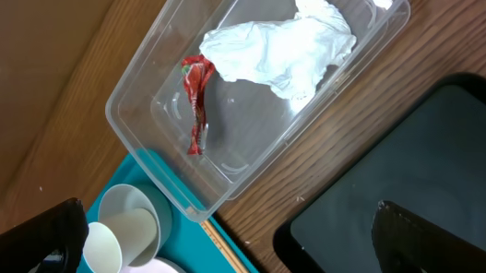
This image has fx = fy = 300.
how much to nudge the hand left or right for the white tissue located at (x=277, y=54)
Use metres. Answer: right: 0.05 m
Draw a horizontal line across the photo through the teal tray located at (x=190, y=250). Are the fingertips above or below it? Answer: above
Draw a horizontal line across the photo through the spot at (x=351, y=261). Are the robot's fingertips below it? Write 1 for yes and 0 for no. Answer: 0
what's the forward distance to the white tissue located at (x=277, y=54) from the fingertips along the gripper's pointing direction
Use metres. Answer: 0.26 m
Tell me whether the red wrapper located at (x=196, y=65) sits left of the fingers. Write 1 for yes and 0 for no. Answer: 1
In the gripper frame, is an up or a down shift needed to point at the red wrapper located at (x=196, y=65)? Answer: down
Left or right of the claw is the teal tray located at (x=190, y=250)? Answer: left
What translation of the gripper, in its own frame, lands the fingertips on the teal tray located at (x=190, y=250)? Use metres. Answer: left: 0.06 m, down: 0.31 m, forward: 0.24 m
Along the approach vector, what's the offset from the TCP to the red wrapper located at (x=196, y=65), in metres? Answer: 0.31 m
